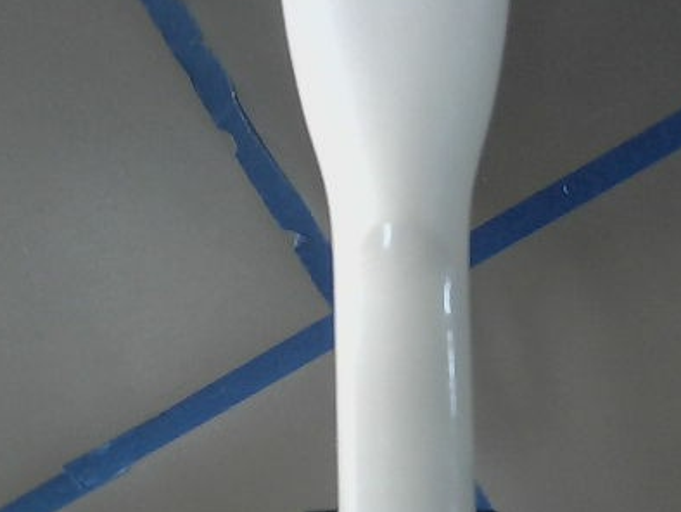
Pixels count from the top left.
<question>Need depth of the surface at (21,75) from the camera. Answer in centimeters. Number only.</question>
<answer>21.7</answer>
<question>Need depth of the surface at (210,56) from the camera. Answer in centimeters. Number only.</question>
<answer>21.4</answer>
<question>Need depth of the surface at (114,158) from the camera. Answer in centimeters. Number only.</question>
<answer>22.3</answer>
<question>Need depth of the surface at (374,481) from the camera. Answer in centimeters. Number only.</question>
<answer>12.5</answer>
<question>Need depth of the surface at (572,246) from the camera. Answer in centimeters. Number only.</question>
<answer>23.4</answer>
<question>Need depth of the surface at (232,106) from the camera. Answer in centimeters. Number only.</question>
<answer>21.8</answer>
